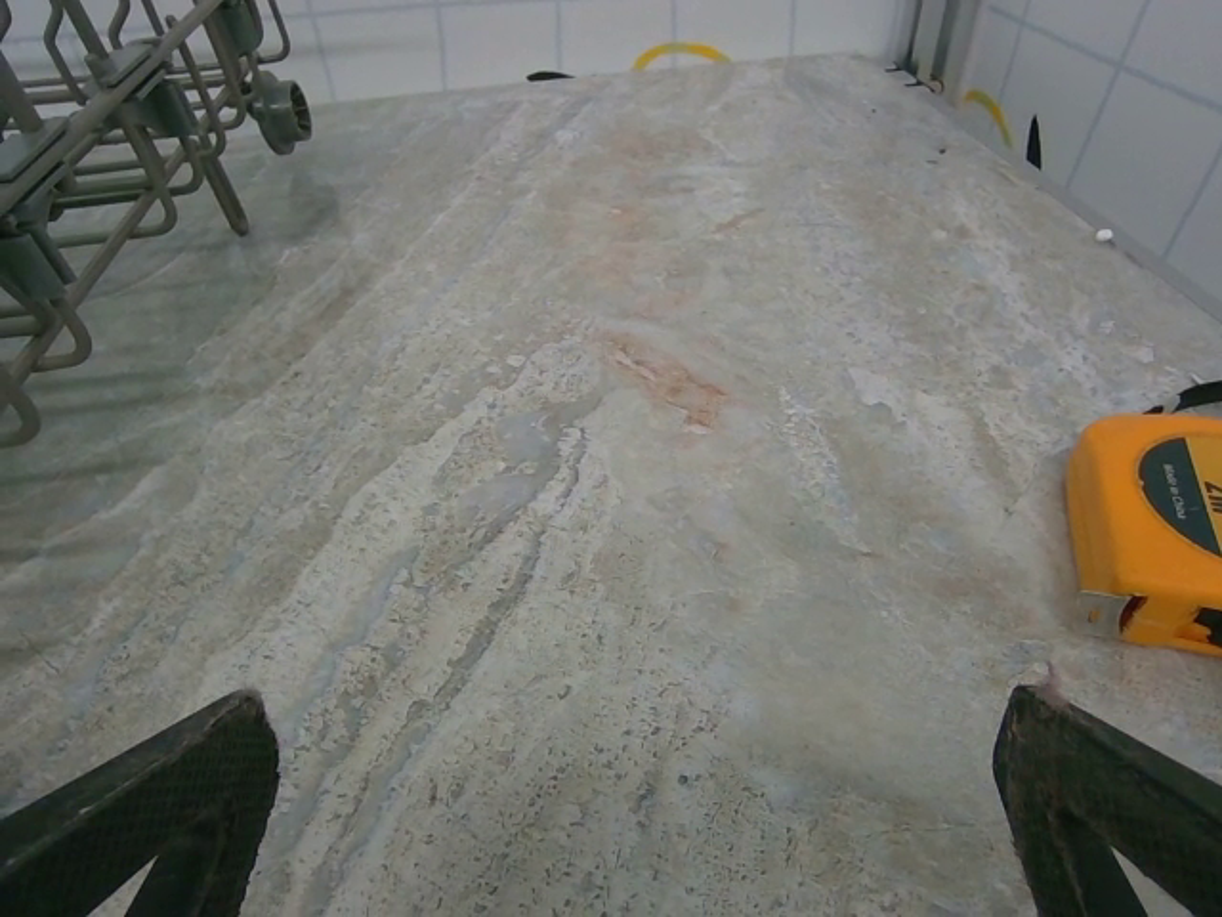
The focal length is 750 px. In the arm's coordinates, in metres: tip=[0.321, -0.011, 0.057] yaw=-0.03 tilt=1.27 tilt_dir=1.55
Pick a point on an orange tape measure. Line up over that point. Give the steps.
Orange tape measure: pixel (1150, 505)
Where the gripper would land: (647, 872)
Error right in the picture ≈ 0.111 m
Error up in the picture ≈ 0.064 m
Picture right, in the arm's axes = (cos(yaw), sin(yaw)) = (cos(-0.03), sin(-0.03)) = (1.000, -0.030)
Picture up, in the arm's axes = (-sin(yaw), cos(yaw)) = (0.030, 1.000)
Move = error right × picture right + error up × picture up = 0.111 × (1.000, -0.030) + 0.064 × (0.030, 1.000) = (0.113, 0.061) m
Goal = tip + move = (0.321, -0.011) + (0.113, 0.061) = (0.434, 0.050) m
Distance to move = √(0.113² + 0.061²) = 0.128 m
Already lined up (within 0.02 m)? 0.128 ≥ 0.02, so no
